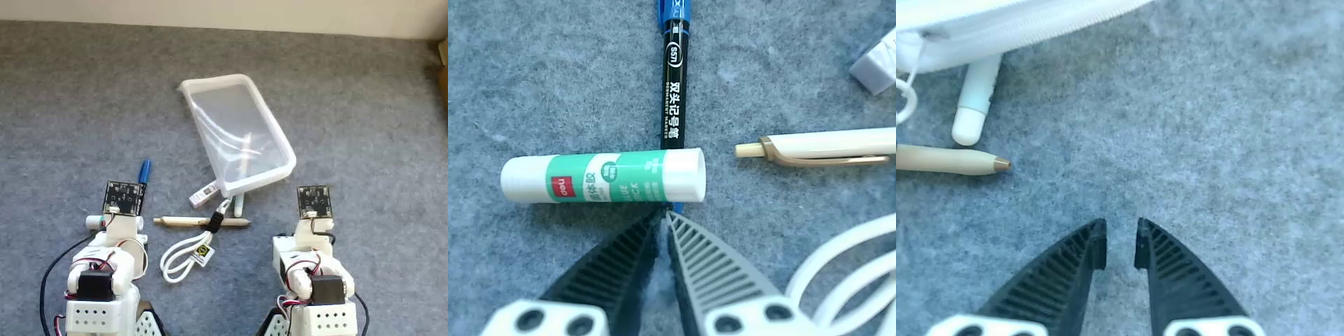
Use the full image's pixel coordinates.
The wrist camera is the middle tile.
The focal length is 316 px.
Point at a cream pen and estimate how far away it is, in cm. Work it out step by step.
Position in the image: (826, 148)
Edge pixels: (814, 132), (817, 165)
Span in the image = √((817 − 814)² + (165 − 132)²) = 33 px
Physical span ≈ 1.3 cm
Depth = focal length × physical span ÷ span in the image = 316 × 1.3 ÷ 33 = 12.4 cm
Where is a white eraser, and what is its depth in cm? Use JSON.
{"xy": [875, 66], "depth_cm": 12.8}
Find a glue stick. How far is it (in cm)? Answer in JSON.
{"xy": [602, 179], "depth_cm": 11.8}
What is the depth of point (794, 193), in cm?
13.4
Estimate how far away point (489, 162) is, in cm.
14.9
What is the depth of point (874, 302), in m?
0.125
